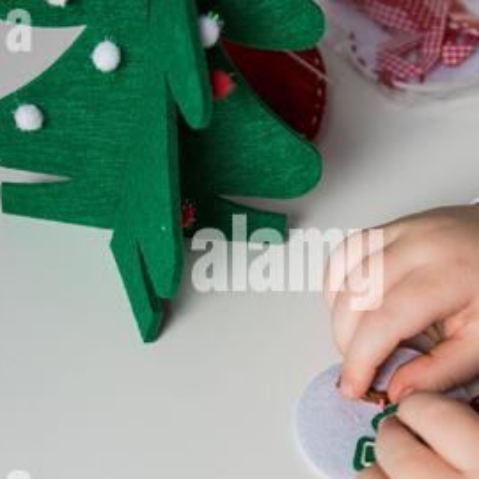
Find the distance between the white felt circle at (355, 419) and the red felt piece at (286, 84). (Unit: cm) Just the number.
19.2
Determine the distance from the surface at (220, 183) to the surface at (57, 137). (Unit: cm) Just the number.
8.1
From where this photo was taken, how far away is the red felt piece at (286, 84)? (Unit: cm) Just the number.
83.2
What is the depth value of the white felt circle at (355, 419)? (Unit: cm) Just the number.
74.0
So how far away from us is the surface at (185, 385) in this picture? (Unit: cm) Just the number.
75.1
